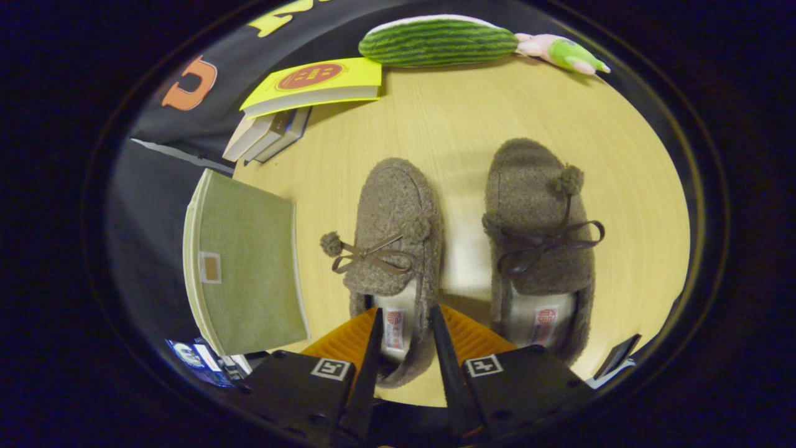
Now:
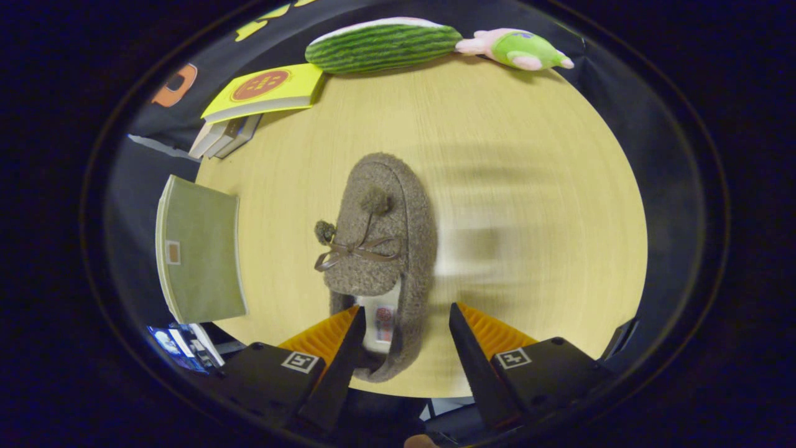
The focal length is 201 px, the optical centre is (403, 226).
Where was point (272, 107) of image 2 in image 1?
[330, 98]
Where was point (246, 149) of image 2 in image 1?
[297, 148]
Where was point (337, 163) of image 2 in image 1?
[449, 153]
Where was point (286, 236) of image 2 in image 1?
hidden
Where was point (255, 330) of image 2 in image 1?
hidden
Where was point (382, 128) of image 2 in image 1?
[489, 119]
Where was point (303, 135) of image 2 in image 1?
[381, 126]
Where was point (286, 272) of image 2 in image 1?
hidden
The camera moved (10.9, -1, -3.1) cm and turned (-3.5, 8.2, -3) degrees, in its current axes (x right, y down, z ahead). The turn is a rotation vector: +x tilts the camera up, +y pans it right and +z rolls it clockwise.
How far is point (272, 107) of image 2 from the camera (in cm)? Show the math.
Match in image 1: (330, 98)
Lens distortion: too large to triangulate
Depth ≈ 25.6 cm
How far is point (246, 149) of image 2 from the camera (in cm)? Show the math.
Match in image 1: (297, 148)
Lens distortion: too large to triangulate
Depth ≈ 33.8 cm
